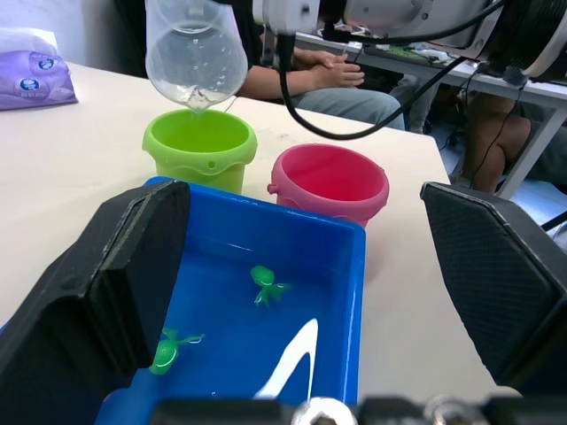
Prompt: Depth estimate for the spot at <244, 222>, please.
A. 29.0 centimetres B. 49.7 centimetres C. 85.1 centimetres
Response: A.

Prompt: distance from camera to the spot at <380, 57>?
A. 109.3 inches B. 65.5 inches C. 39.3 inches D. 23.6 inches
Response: C.

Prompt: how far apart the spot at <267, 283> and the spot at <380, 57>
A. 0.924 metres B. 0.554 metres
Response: A.

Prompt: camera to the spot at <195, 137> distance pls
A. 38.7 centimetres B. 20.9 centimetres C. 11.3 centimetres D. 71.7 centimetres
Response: A.

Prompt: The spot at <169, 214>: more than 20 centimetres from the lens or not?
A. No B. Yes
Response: A.

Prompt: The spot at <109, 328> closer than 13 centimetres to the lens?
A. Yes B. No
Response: A.

